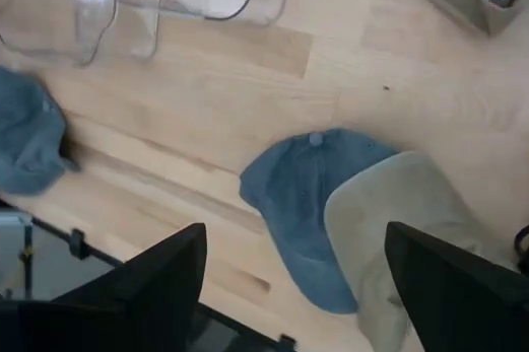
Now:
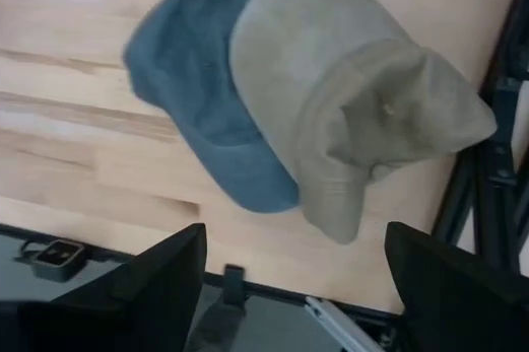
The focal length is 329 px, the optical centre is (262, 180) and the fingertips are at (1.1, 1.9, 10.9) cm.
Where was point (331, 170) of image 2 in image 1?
[387, 311]
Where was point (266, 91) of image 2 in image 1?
[349, 241]
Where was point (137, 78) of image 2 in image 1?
[246, 189]
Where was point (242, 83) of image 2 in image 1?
[330, 230]
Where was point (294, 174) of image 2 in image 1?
[357, 296]
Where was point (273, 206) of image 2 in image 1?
[334, 309]
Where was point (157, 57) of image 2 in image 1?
[267, 188]
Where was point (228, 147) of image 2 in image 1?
[308, 258]
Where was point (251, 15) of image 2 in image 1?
[348, 188]
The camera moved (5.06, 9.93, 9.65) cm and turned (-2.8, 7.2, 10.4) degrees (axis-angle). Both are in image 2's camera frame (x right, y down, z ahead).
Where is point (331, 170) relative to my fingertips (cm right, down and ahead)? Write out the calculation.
Match in image 1: (387, 311)
Lens distortion: small
With the camera's turn undone = (387, 311) rotated by (2.8, -7.2, -10.4) degrees = (359, 268)
Disparity in y = 268 − 170 = 98 px
Pixels from centre = 268 − 180 = 88 px
Depth = (focal length × move down − pixels from centre × move ahead) ÷ disparity = (329 × 9.93 − 88 × 9.65) ÷ 98 = (3266.97 − 849.2) ÷ 98 = 2417.77 ÷ 98 = 24.7 cm
Right of the camera = (x − centre x) × depth ÷ focal length = (331 − 262) × 24.7 ÷ 329 = 5.2 cm
Down from the camera = (y − centre y) × depth ÷ focal length = (170 − 180) × 24.7 ÷ 329 = -0.8 cm
From the fingertips = (right, down, depth) − fingertips = (5.2, -0.8, 24.7) − (1.1, 1.9, 10.9) = (4.1, -2.7, 13.8) cm
Between the fingers? no
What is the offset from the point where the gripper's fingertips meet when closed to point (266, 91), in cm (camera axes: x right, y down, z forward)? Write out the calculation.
Match in image 1: (349, 241)
Lens distortion: small
With the camera's turn undone = (349, 241) rotated by (2.8, -7.2, -10.4) degrees = (313, 211)
Disparity in y = 211 − 91 = 120 px
Pixels from centre = 211 − 180 = 31 px
Depth = (focal length × move down − pixels from centre × move ahead) ÷ disparity = (329 × 9.93 − 31 × 9.65) ÷ 120 = (3266.97 − 299.15) ÷ 120 = 2967.82 ÷ 120 = 24.7 cm
Right of the camera = (x − centre x) × depth ÷ focal length = (266 − 262) × 24.7 ÷ 329 = 0.3 cm
Down from the camera = (y − centre y) × depth ÷ focal length = (91 − 180) × 24.7 ÷ 329 = -6.7 cm
From the fingertips = (right, down, depth) − fingertips = (0.3, -6.7, 24.7) − (1.1, 1.9, 10.9) = (-0.8, -8.6, 13.8) cm
Between the fingers? no
